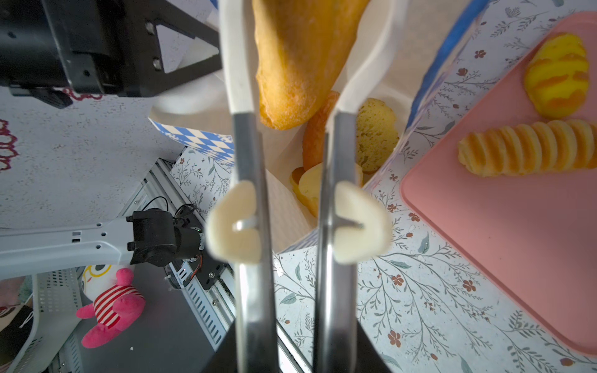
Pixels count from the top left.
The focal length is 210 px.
To drag the pink tray at (501, 242) toward the centre of the photo, which way should it be pulled, right or left?
Left
If the camera pans left, does the pink tray at (501, 242) leave the frame later or earlier than whatever is at the centre right now?
Earlier
For the long ridged roll at (526, 145) to switch to the other side of the gripper, must it move right or left in the camera's view?
Left
